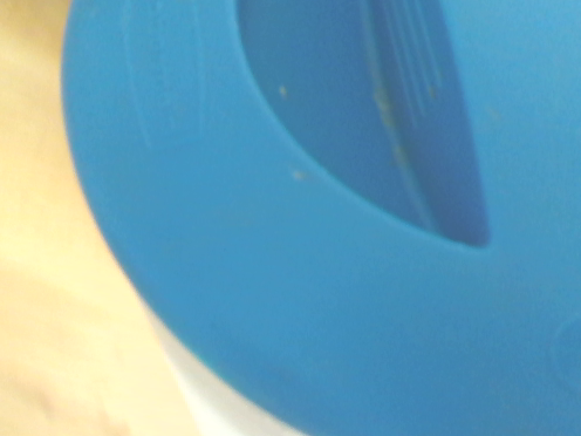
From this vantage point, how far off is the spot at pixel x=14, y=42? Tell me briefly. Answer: Maybe 0.307 meters.
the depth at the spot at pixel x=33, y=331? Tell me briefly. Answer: About 0.312 meters.
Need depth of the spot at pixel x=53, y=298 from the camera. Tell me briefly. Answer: Somewhere near 0.314 meters.
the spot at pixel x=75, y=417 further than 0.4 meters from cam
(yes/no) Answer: No
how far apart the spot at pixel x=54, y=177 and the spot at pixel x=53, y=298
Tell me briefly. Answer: Around 0.053 meters, point to point.
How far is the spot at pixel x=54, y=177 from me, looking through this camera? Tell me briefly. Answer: It's 0.312 meters away.
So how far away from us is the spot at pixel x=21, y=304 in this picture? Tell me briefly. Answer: Approximately 0.311 meters.
